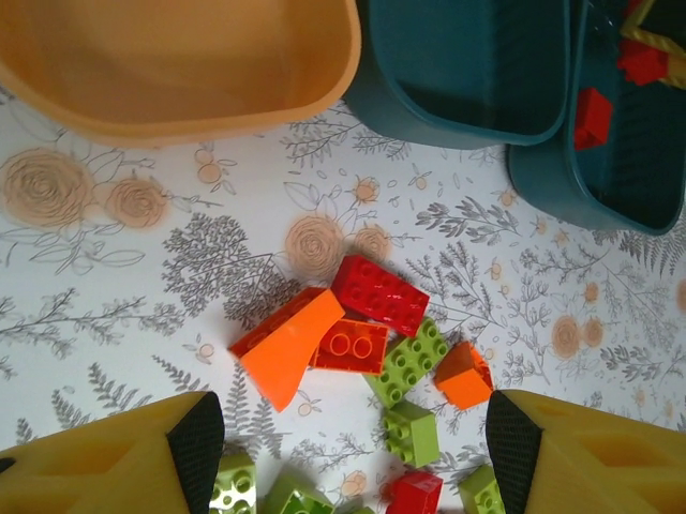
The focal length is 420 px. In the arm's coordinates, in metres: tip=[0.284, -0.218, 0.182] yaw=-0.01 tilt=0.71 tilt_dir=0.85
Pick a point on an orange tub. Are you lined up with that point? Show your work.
Orange tub: pixel (183, 64)
Going straight down, the gripper lands at: (212, 335)
Error right in the image ≈ -0.019 m
Error up in the image ≈ 0.153 m
Image right, in the arm's axes = (cos(yaw), sin(yaw)) = (cos(-0.01), sin(-0.01)) = (1.000, -0.010)
Image up, in the arm's axes = (-sin(yaw), cos(yaw)) = (0.010, 1.000)
Move = error right · image right + error up · image up = -0.019 · (1.000, -0.010) + 0.153 · (0.010, 1.000) = (-0.017, 0.153) m
New position = tip + move = (0.284, -0.218) + (-0.017, 0.153) = (0.267, -0.065) m
Distance to move = √((-0.017)² + 0.153²) = 0.154 m
Lined up (within 0.02 m)? 0.154 ≥ 0.02, so no
